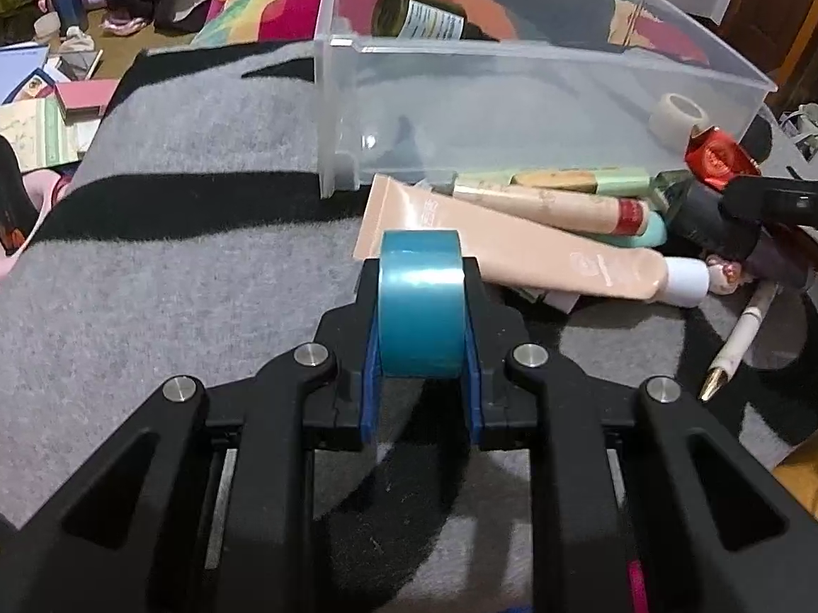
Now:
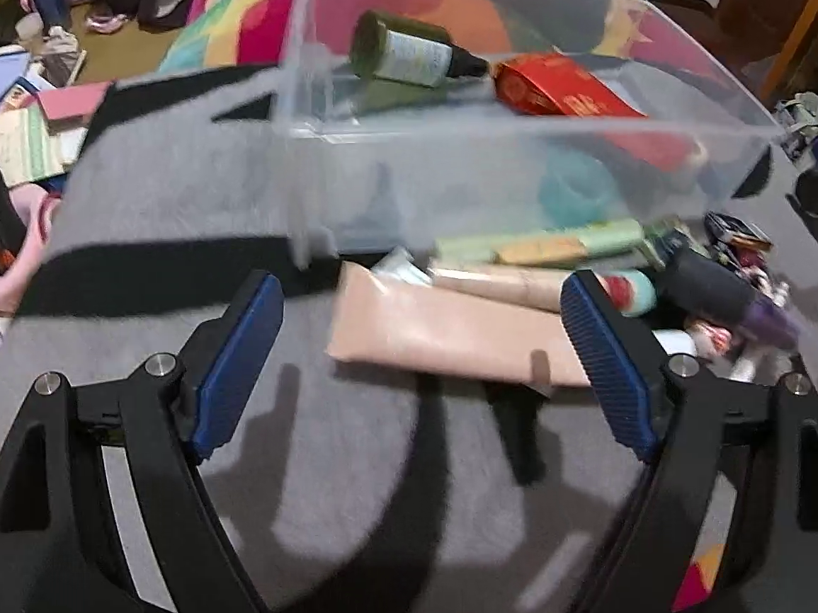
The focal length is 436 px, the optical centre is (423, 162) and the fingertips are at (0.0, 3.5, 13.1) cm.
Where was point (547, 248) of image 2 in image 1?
[562, 178]
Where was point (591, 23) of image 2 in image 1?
[596, 10]
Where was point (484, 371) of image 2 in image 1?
[510, 275]
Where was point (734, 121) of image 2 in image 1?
[729, 75]
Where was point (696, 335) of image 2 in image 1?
[709, 266]
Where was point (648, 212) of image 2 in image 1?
[654, 166]
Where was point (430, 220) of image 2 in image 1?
[451, 155]
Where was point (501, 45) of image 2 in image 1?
[509, 35]
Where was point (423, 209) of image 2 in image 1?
[444, 146]
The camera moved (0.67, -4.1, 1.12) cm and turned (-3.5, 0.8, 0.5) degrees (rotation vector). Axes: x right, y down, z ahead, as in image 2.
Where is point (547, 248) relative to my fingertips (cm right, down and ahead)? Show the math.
Match in image 1: (562, 178)
Lens distortion: small
With the camera's turn undone = (562, 178) rotated by (3.5, -0.8, -0.5) degrees = (555, 150)
Parallax in y = 150 - 248 = -98 px
Pixels from centre = 150 - 162 = -12 px
Depth = (focal length × move down - pixels from centre × move ahead) / parallax = (436 × (-4.1) - (-12) × 1.12) / (-98) = (-1787.6 - (-13.44)) / (-98) = -1774.16 / (-98) = 18.1 cm
Right of the camera ≈ 5.4 cm
Down from the camera ≈ 3.7 cm
Offset = (right, down, depth) - fingertips = (5.4, 3.7, 18.1) - (0.0, 3.5, 13.1) = (5.4, 0.2, 5.0) cm
Would the fingertips close on that exact spot? no
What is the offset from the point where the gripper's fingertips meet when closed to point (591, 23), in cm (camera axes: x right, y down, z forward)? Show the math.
Match in image 1: (596, 10)
Lens distortion: too large to triangulate
Depth ≈ 30.1 cm
Right of the camera ≈ 12.6 cm
Down from the camera ≈ -10.5 cm
Offset = (right, down, depth) - fingertips = (12.6, -10.5, 30.1) - (0.0, 3.5, 13.1) = (12.6, -14.0, 17.0) cm
Would the fingertips close on that exact spot? no
